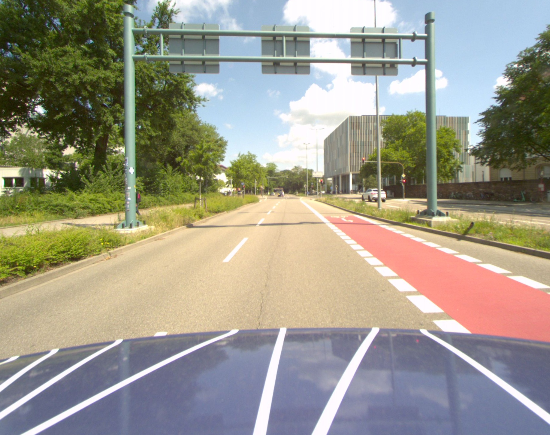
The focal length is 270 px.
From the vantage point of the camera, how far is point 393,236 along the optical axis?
28.8 feet

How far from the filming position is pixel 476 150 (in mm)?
28103

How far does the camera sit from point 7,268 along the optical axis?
5.01m

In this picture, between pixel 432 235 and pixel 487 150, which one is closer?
pixel 432 235

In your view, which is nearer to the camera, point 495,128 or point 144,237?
point 144,237

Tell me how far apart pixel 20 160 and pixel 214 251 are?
5765 cm

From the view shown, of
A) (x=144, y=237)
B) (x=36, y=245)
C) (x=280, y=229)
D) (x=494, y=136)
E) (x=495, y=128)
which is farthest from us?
(x=494, y=136)

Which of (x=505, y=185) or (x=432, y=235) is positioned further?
(x=505, y=185)

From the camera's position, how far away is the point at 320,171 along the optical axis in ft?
154

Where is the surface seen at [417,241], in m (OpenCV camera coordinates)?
(4.17, 0.69, 7.95)

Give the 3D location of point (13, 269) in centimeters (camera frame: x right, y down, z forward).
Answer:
(-453, 88, 501)

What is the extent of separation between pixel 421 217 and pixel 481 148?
25338 mm

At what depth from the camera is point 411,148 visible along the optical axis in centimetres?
4605

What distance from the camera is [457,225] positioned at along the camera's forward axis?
8989mm

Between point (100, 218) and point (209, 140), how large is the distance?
82.1 feet

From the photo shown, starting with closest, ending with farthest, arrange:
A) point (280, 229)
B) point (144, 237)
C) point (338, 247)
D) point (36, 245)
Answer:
1. point (36, 245)
2. point (338, 247)
3. point (144, 237)
4. point (280, 229)

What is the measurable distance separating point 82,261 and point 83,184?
52.2 ft

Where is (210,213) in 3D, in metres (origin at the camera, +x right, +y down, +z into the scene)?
(-4.06, -0.30, 17.56)

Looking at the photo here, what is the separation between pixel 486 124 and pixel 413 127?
20.2m

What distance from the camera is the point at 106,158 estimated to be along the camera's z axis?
2170 centimetres

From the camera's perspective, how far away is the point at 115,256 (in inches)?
286

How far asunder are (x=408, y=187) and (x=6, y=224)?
165 ft

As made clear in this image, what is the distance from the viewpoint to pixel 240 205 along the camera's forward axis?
2478 cm
